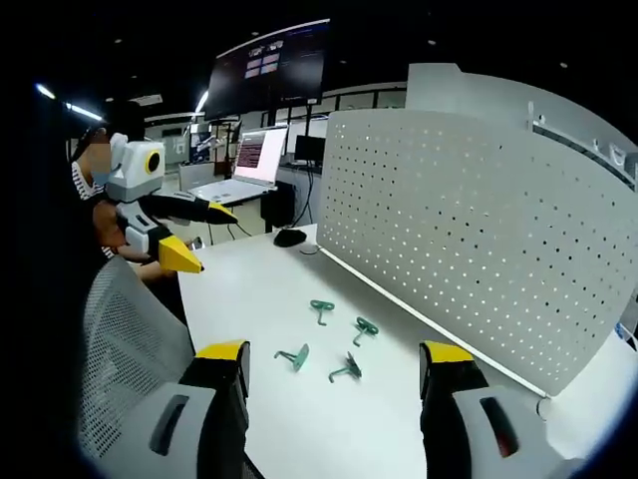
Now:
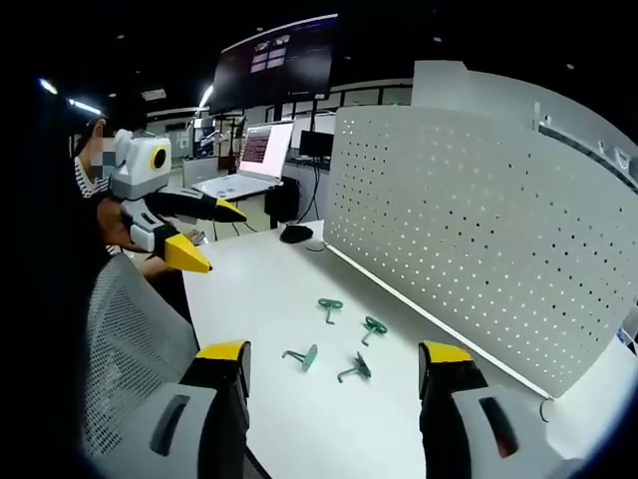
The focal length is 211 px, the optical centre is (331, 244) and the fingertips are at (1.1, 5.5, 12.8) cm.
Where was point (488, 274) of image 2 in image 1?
[479, 274]
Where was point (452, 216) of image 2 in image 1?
[441, 216]
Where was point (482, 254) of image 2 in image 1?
[473, 254]
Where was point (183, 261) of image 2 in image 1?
[177, 262]
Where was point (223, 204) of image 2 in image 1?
[216, 206]
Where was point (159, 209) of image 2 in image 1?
[154, 211]
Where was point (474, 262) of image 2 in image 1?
[464, 262]
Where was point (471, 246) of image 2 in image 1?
[461, 246]
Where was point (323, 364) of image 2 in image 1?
[315, 364]
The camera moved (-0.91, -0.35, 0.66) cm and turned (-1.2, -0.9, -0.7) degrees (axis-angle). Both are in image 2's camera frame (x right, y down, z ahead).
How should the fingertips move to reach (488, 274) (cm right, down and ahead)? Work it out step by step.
Match in image 1: (479, 274)
Lens distortion: too large to triangulate
Estimated depth ~ 26.0 cm
Right of the camera ~ 24.5 cm
Down from the camera ~ 4.7 cm
Offset = (right, down, depth) - fingertips = (24.5, 4.7, 26.0) - (1.1, 5.5, 12.8) = (23.4, -0.8, 13.2) cm
Between the fingers? no
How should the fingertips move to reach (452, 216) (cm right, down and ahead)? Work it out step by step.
Match in image 1: (441, 216)
Lens distortion: too large to triangulate
Estimated depth ~ 29.7 cm
Right of the camera ~ 19.3 cm
Down from the camera ~ -4.6 cm
Offset = (right, down, depth) - fingertips = (19.3, -4.6, 29.7) - (1.1, 5.5, 12.8) = (18.2, -10.1, 16.9) cm
Between the fingers? no
